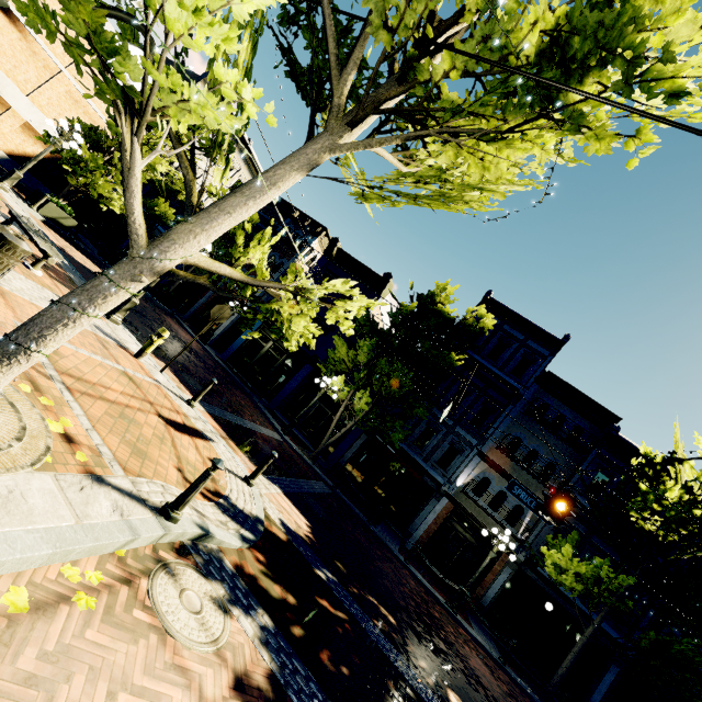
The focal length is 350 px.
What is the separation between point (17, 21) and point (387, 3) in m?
23.9

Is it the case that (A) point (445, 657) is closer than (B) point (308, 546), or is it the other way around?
(B) point (308, 546)

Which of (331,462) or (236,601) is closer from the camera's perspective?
(236,601)

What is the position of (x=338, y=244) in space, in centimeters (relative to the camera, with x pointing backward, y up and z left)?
(-2453, 747, 88)

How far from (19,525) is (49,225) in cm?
1724

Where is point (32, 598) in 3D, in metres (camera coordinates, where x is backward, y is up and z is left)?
(-2.49, -1.75, 2.26)

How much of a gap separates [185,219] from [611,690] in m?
22.5

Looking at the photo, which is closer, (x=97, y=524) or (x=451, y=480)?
(x=97, y=524)

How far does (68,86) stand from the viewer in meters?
18.4

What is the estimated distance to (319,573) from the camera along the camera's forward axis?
22.3ft

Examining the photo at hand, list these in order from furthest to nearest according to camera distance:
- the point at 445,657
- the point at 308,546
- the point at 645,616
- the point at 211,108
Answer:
the point at 645,616
the point at 445,657
the point at 308,546
the point at 211,108

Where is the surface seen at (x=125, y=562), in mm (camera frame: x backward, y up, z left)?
(-3408, -2050, 2189)

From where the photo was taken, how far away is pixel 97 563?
10.3 feet

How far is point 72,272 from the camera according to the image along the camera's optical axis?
10.8 meters

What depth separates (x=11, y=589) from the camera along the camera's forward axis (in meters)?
2.43

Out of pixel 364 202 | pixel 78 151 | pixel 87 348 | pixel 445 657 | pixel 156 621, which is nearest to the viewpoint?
pixel 156 621

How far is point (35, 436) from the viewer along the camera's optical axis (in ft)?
11.9

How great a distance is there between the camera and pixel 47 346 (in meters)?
3.15

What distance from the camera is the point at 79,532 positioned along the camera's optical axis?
10.0 ft

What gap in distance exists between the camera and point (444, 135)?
336 cm

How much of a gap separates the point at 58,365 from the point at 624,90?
24.0 feet

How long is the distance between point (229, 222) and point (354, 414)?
13882 mm

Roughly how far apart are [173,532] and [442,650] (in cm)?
834
